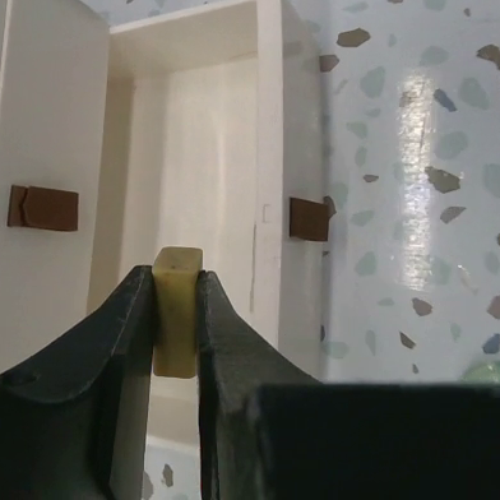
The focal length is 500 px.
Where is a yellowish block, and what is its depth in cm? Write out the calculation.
Position in the image: (176, 267)
Edge pixels: (172, 376), (178, 247)
Size in pixels = sqrt((178 - 172)**2 + (376 - 247)**2) = 129 px
Real size ~ 3.6 cm
Distance = focal length * real size / size in pixels = 500 * 3.6 / 129 = 14.0 cm
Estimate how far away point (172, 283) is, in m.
0.130
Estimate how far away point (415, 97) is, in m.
0.291
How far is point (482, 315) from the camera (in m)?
0.259
